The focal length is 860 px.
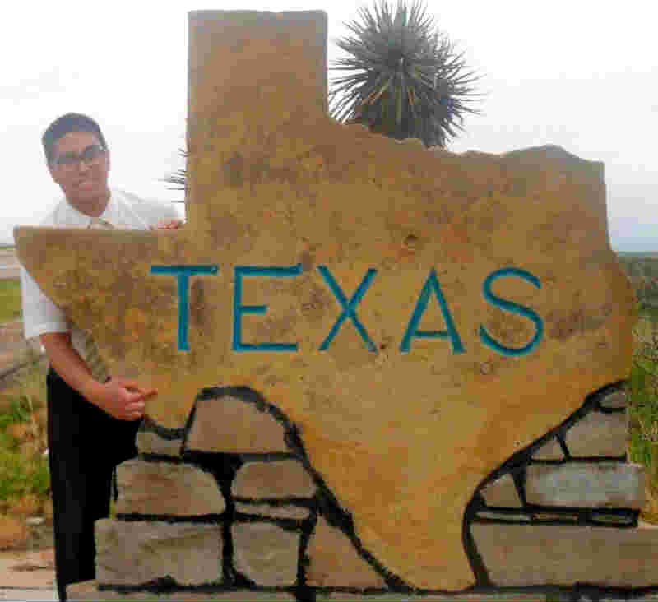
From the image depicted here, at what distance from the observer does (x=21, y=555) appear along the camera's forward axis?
17.3ft

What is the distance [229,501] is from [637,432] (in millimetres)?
3999

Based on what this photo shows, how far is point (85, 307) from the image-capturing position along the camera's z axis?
9.21 ft

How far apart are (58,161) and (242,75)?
74cm

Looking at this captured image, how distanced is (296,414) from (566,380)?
903 millimetres

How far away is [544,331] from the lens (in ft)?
9.39

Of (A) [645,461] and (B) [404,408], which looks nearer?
(B) [404,408]

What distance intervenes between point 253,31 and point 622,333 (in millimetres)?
1584

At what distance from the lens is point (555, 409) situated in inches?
112

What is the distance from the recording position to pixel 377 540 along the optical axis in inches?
111

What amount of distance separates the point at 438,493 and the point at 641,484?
672 millimetres

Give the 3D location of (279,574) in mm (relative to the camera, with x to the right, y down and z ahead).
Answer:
(-163, 894, 2811)

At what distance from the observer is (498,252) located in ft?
9.37

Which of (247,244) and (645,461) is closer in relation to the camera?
(247,244)

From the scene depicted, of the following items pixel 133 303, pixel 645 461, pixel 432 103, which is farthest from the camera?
pixel 432 103

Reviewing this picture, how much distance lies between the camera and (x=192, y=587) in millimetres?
2822

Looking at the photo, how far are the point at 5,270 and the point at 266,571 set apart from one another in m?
29.4

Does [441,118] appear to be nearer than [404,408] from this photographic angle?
No

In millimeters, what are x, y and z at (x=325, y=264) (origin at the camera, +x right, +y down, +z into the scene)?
(-12, -120, 2830)

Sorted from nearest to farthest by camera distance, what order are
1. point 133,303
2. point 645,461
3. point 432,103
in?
point 133,303
point 645,461
point 432,103

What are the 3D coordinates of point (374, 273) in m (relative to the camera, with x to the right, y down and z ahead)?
(0.15, -0.09, 2.84)

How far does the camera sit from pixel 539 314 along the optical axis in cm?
287

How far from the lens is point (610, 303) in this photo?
2.88m
